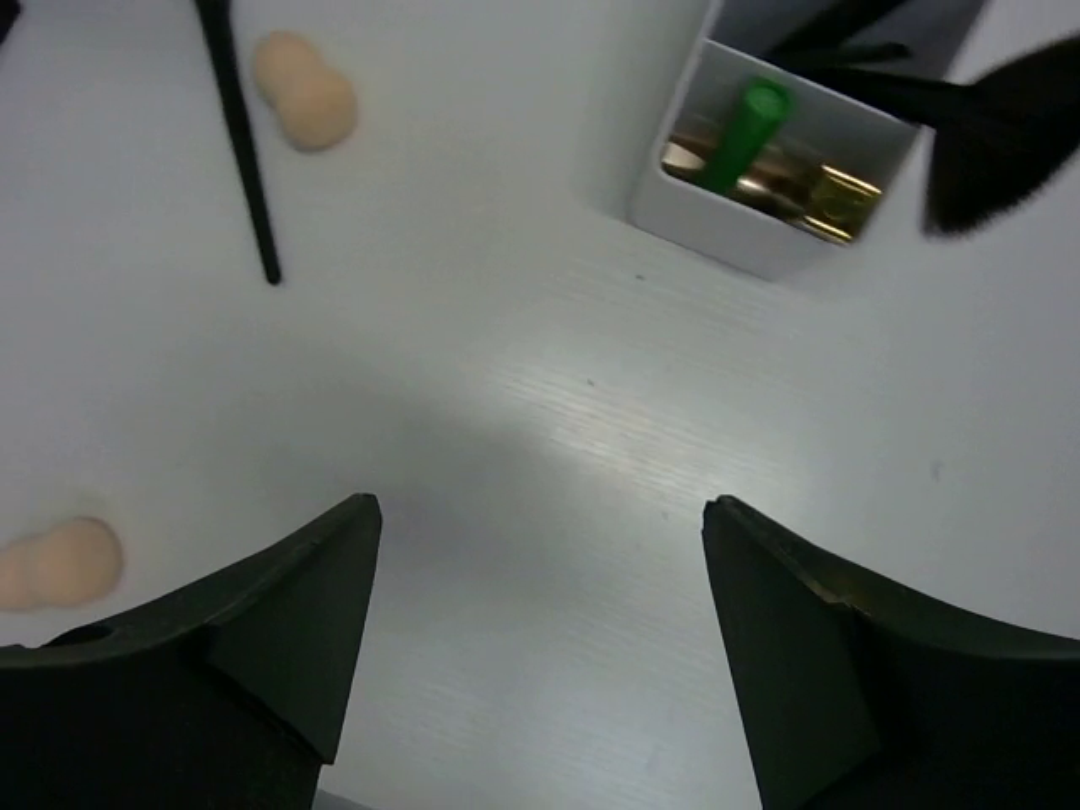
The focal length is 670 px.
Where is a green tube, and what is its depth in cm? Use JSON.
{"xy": [766, 105], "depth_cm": 25.6}
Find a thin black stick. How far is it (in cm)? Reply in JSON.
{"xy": [223, 51], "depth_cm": 32.5}
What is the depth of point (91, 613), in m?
0.321
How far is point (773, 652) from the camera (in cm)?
10.6
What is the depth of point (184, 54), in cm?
32.9
